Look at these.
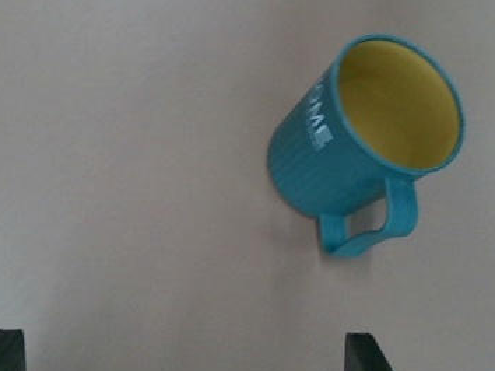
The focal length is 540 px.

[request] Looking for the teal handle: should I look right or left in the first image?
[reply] right
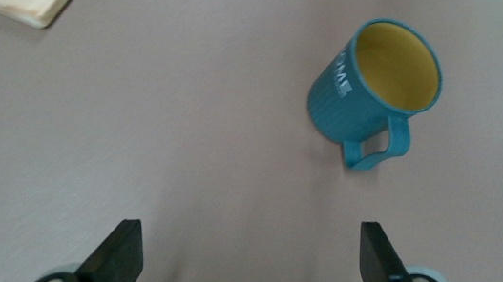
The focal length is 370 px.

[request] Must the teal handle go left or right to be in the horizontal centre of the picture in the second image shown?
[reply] left
